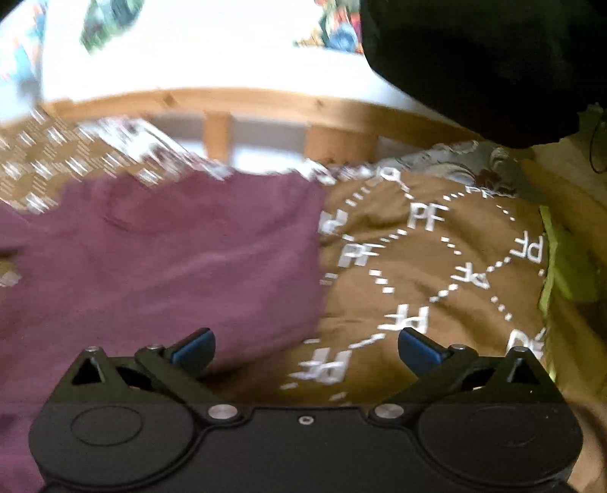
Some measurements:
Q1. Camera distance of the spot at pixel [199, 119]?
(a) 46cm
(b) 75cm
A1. a

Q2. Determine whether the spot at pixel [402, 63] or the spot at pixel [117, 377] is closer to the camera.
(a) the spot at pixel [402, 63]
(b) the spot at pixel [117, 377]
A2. b

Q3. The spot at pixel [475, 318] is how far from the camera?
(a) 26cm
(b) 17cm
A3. b

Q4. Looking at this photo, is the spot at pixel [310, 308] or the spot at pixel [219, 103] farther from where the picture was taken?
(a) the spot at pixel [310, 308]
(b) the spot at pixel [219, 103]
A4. b

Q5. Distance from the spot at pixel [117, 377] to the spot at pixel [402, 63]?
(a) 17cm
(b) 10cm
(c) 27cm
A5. c

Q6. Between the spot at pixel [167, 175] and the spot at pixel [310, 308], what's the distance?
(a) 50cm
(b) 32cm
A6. b

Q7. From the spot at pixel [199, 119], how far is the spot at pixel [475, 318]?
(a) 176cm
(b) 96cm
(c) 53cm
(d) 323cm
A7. c

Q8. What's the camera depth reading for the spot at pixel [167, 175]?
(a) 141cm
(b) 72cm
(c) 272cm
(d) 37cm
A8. d

